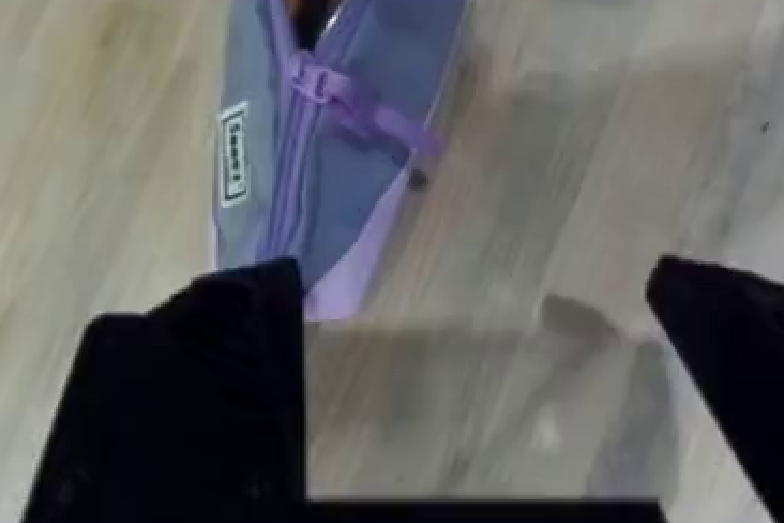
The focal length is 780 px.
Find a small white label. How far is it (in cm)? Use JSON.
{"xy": [232, 118], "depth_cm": 30.6}
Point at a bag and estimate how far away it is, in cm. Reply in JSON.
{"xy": [328, 142], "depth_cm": 28.1}
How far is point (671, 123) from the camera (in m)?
0.352
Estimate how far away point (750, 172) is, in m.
0.344
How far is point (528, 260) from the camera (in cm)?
34.6
